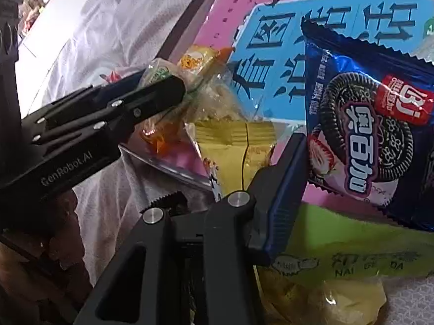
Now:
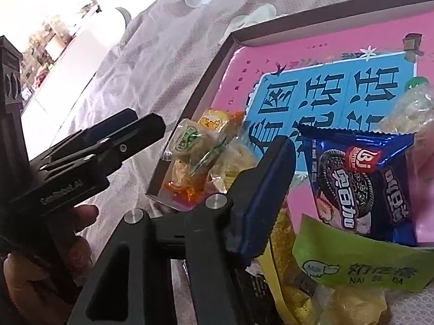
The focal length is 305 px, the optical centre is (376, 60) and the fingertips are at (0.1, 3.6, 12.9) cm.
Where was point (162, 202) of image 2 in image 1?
[132, 153]
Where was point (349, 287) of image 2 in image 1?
[336, 280]
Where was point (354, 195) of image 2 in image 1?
[377, 149]
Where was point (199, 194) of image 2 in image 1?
[174, 147]
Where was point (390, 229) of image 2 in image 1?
[413, 206]
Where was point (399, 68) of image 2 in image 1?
[417, 5]
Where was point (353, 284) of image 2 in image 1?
[341, 277]
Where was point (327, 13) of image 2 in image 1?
out of view
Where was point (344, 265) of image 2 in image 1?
[324, 257]
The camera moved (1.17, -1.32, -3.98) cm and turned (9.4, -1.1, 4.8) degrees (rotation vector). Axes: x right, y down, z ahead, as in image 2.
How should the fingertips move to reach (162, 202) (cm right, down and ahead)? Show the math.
Same point in image 1: (132, 153)
Lens distortion: too large to triangulate
Depth ≈ 18.8 cm
Right of the camera ≈ -18.0 cm
Down from the camera ≈ 12.0 cm
Offset = (right, down, depth) − fingertips = (-18.0, 12.0, 18.8) − (0.1, 3.6, 12.9) = (-18.1, 8.4, 5.9) cm
If I closed now, would that point be between the fingertips? no
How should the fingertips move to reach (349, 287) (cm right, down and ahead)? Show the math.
Same point in image 1: (336, 280)
Lens distortion: too large to triangulate
Depth ≈ 12.3 cm
Right of the camera ≈ -1.4 cm
Down from the camera ≈ 11.5 cm
Offset = (right, down, depth) − fingertips = (-1.4, 11.5, 12.3) − (0.1, 3.6, 12.9) = (-1.5, 7.9, -0.6) cm
If I closed now, would that point be between the fingertips? no
